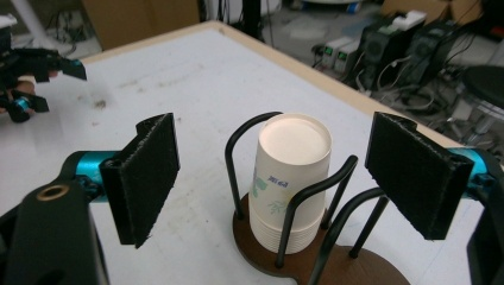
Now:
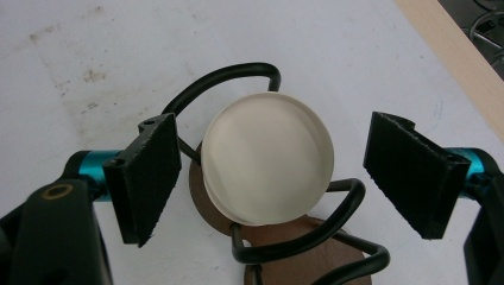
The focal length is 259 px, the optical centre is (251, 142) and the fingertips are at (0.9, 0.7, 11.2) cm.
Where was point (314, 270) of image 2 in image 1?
out of view
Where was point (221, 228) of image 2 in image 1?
[267, 269]
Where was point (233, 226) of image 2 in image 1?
[279, 266]
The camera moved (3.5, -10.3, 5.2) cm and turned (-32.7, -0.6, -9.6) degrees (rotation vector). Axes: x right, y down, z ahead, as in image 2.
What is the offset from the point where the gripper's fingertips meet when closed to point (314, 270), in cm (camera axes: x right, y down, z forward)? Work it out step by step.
Same point in image 1: out of view, so can't triangulate
Depth by eye: about 21.4 cm
Right of the camera = (x - centre x) * depth / focal length = (314 - 251) * 21.4 / 259 = 5.2 cm
Down from the camera = (y - centre y) * depth / focal length = (270 - 142) * 21.4 / 259 = 10.6 cm
From the fingertips = (right, down, depth) - fingertips = (5.2, 10.6, 21.4) - (0.9, 0.7, 11.2) = (4.3, 9.9, 10.2) cm
Between the fingers? no
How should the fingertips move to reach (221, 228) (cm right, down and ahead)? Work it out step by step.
Same point in image 1: (267, 269)
Lens distortion: small
Without the rotation = (267, 269) rotated by (32.7, 0.6, 9.6) degrees = (261, 114)
Parallax in y = 114 - 228 = -114 px
Pixels from centre = 114 - 142 = -28 px
Depth = (focal length * move down - pixels from centre * move ahead) / parallax = (259 * (-10.3) - (-28) * 5.2) / (-114) = (-2667.7 - (-145.6)) / (-114) = -2522.1 / (-114) = 22.1 cm
Right of the camera = (x - centre x) * depth / focal length = (221 - 251) * 22.1 / 259 = -2.6 cm
Down from the camera = (y - centre y) * depth / focal length = (228 - 142) * 22.1 / 259 = 7.3 cm
From the fingertips = (right, down, depth) - fingertips = (-2.6, 7.3, 22.1) - (0.9, 0.7, 11.2) = (-3.5, 6.6, 10.9) cm
Between the fingers? no
